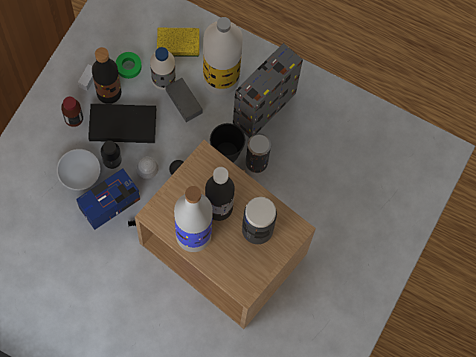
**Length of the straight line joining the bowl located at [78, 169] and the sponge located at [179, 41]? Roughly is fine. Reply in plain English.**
Measured point to point, the bowl located at [78, 169] and the sponge located at [179, 41] are 0.4 m apart.

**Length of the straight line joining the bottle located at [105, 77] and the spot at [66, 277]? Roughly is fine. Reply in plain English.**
Measured point to point, the bottle located at [105, 77] and the spot at [66, 277] are 0.5 m apart.

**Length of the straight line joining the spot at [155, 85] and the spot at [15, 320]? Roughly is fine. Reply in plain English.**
Measured point to point, the spot at [155, 85] and the spot at [15, 320] are 0.6 m apart.

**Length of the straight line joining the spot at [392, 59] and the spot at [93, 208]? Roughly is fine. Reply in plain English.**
Measured point to point, the spot at [392, 59] and the spot at [93, 208] are 1.4 m apart.

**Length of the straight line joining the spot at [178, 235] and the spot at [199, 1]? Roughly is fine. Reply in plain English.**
Measured point to point, the spot at [178, 235] and the spot at [199, 1] are 1.5 m apart.

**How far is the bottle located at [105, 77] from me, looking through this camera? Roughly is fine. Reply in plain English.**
The camera's distance to the bottle located at [105, 77] comes out to 2.7 m.

